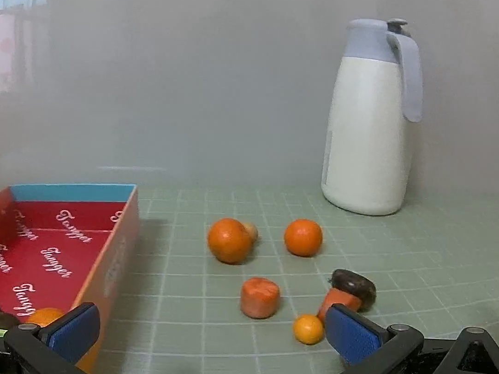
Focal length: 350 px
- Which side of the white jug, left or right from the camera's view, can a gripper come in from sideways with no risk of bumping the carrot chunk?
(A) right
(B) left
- (A)
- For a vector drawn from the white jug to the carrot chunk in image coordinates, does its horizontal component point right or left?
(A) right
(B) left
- (B)
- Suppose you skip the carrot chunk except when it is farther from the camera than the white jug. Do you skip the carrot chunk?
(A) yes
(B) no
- (A)
